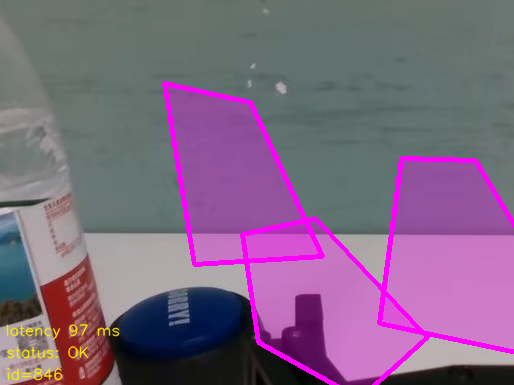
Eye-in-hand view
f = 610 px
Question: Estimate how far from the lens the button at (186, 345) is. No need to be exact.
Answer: 29 cm

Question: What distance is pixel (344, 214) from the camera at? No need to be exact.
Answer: 50 cm

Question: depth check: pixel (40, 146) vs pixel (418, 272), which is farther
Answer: pixel (418, 272)

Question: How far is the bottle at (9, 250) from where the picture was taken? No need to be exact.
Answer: 22 cm

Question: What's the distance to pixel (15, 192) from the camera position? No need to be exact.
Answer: 22 cm

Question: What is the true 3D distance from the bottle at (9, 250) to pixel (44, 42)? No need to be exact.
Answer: 37 cm

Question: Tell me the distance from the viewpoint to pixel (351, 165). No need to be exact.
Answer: 49 cm

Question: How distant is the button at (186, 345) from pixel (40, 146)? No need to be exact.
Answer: 11 cm

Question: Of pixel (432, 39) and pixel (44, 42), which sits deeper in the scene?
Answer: pixel (44, 42)

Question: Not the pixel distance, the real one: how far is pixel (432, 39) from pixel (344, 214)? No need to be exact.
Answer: 15 cm

